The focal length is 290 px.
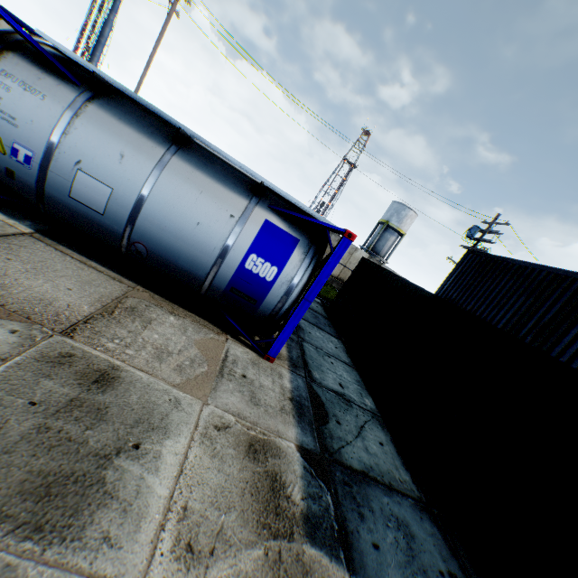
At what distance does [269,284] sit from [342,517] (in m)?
3.60

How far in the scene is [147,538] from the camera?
87.9 inches

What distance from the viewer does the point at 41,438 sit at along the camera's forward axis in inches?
95.6

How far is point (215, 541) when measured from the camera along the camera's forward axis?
8.13 ft

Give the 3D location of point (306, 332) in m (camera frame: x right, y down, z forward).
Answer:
(0.54, 1.35, 8.93)

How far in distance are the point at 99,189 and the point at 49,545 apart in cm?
476

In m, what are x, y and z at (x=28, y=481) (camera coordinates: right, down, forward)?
(-1.92, 1.42, 2.13)

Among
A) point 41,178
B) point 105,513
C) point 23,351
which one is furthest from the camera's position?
point 41,178

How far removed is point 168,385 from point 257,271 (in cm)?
247

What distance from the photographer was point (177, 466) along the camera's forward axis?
2.87m

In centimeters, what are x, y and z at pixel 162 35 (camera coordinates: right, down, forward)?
(-638, -1274, 1454)

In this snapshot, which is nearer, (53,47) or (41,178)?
(41,178)

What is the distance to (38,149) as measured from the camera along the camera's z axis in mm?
4645

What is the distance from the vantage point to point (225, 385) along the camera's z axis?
4.43 meters

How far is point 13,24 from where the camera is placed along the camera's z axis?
14.1 feet

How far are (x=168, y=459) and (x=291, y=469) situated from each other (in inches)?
62.3

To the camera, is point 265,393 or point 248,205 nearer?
point 265,393

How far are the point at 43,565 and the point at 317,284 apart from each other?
4.61 meters

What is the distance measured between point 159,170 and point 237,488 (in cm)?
481

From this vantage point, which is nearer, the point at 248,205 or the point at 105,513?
the point at 105,513

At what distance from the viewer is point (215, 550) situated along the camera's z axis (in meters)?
2.42

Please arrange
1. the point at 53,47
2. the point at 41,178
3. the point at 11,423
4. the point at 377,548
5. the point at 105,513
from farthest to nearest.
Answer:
the point at 53,47
the point at 41,178
the point at 377,548
the point at 11,423
the point at 105,513

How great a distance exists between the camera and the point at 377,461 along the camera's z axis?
4914mm
